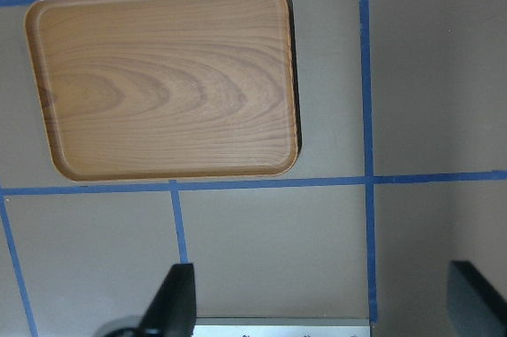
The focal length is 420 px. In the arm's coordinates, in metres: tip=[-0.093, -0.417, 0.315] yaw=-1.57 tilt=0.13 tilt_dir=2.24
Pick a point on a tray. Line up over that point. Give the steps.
Tray: at (165, 82)
Going straight down, the gripper lands at: (326, 120)
Offset right in the image ≈ -0.187 m
Offset up in the image ≈ 0.047 m
Image right, in the arm's axes = (cos(yaw), sin(yaw)) = (cos(-1.57), sin(-1.57)) = (0.001, -1.000)
Image up, in the arm's axes = (-sin(yaw), cos(yaw)) = (1.000, 0.001)
Move = offset right × image right + offset up × image up = -0.187 × (0.001, -1.000) + 0.047 × (1.000, 0.001) = (0.047, 0.187) m
Goal = tip + move = (-0.093, -0.417) + (0.047, 0.187) = (-0.046, -0.230) m
Length of the move = √(0.047² + 0.187²) = 0.193 m
Already lined up (within 0.02 m)? 0.193 ≥ 0.02, so no
